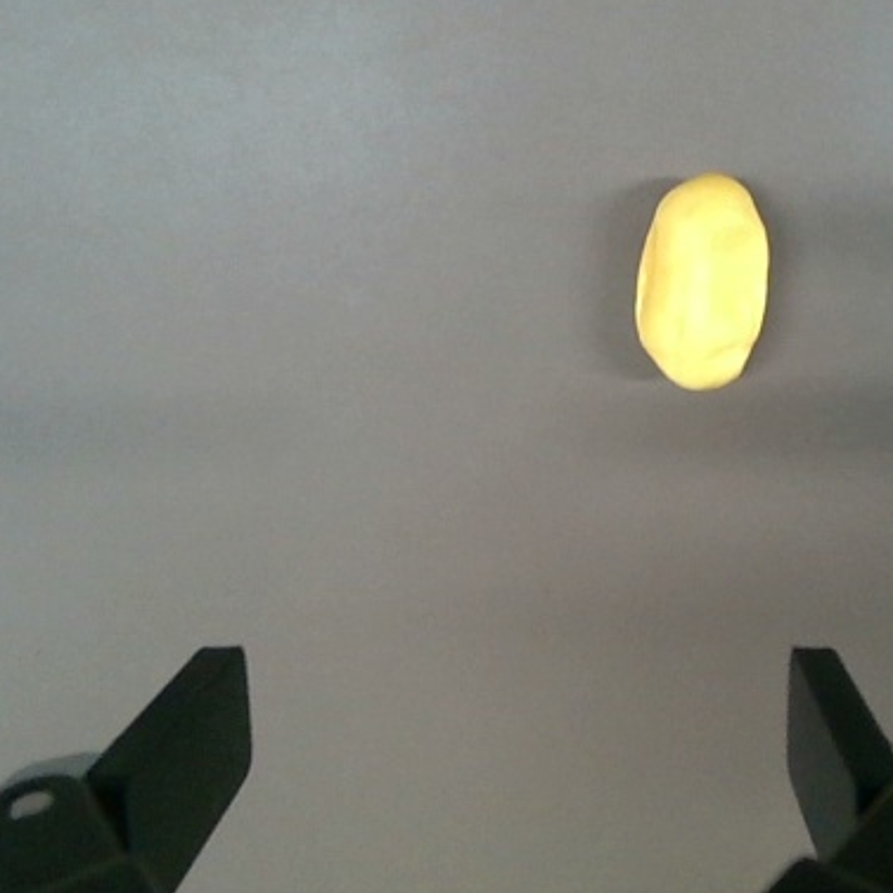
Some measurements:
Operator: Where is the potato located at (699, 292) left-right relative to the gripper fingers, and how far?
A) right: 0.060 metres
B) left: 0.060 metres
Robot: A) right: 0.060 metres
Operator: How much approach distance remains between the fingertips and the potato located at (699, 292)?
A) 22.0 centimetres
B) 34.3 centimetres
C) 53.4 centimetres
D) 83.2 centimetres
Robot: A) 22.0 centimetres
